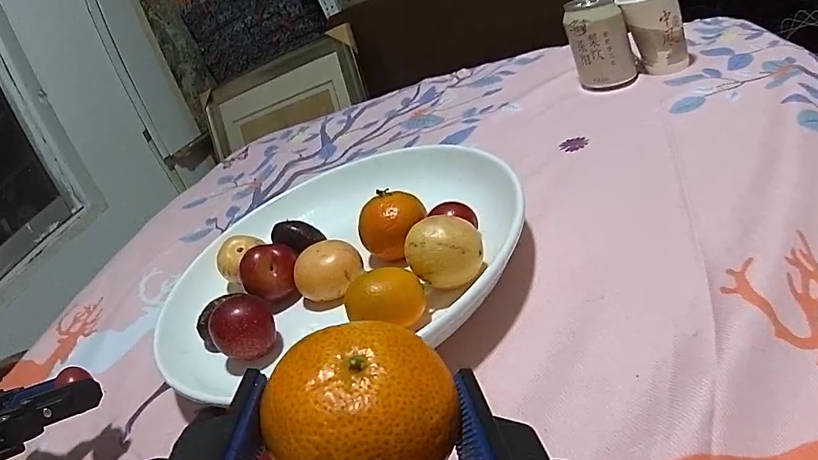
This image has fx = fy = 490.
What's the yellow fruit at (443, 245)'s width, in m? Approximately 0.039 meters
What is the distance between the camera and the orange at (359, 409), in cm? Approximately 9.7 centimeters
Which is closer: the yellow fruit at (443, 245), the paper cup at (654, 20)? The yellow fruit
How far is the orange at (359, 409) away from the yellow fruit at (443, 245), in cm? Approximately 15.3 centimeters
